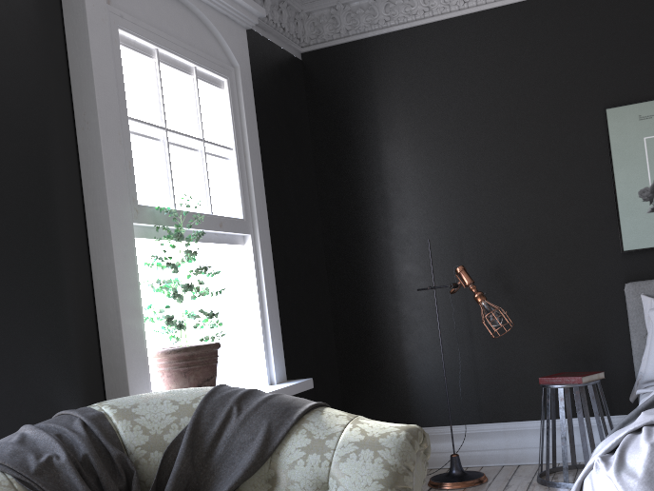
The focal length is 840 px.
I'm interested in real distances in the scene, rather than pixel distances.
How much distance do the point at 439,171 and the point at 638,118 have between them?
1.51 metres

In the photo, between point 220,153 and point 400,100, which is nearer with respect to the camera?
point 220,153

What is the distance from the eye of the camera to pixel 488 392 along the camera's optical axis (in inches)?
258

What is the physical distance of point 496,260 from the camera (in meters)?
6.56

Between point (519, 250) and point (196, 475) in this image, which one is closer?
point (196, 475)

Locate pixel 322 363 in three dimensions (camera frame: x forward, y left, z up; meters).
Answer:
(6.68, 0.03, -0.94)

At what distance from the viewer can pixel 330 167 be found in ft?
23.2

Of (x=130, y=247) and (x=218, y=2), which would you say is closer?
(x=130, y=247)

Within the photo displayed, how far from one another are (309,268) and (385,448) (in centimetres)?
407

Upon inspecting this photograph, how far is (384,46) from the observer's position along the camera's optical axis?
6.93 metres

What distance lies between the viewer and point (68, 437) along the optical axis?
2659 millimetres

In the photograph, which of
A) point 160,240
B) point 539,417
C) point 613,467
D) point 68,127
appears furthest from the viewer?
point 539,417

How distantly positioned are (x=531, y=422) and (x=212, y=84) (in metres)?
3.46

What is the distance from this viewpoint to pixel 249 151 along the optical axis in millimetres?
5588

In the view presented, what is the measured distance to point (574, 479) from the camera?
5742 millimetres

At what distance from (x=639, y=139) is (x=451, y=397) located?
94.4 inches

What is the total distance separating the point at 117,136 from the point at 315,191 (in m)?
3.05

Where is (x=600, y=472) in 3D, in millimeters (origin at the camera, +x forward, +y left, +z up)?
(3859, -1267, -1050)

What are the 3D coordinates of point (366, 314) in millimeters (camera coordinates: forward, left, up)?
(6914, -325, -568)

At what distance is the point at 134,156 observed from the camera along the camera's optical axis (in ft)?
14.3

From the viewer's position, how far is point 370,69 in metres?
6.97

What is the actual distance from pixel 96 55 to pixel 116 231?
0.85 meters

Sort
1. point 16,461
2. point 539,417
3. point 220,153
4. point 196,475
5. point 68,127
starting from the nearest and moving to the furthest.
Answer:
point 16,461 → point 196,475 → point 68,127 → point 220,153 → point 539,417
